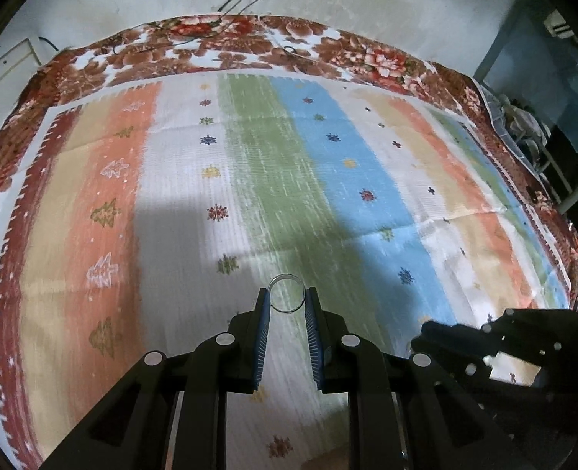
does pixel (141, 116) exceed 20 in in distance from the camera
No.
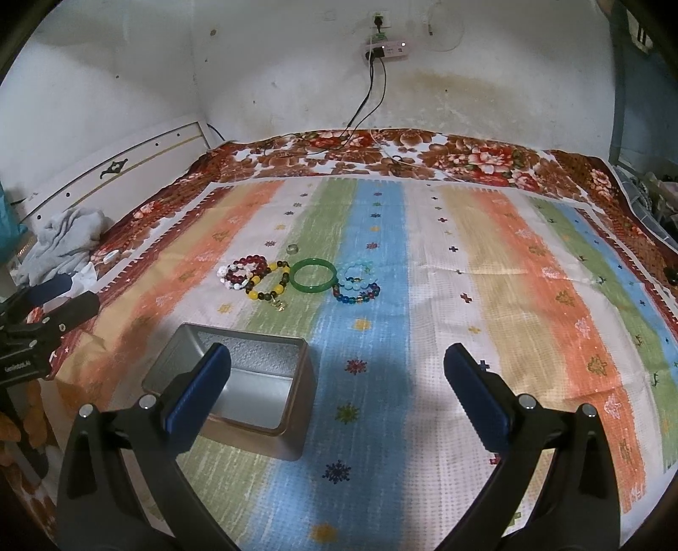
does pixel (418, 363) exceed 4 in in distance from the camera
Yes.
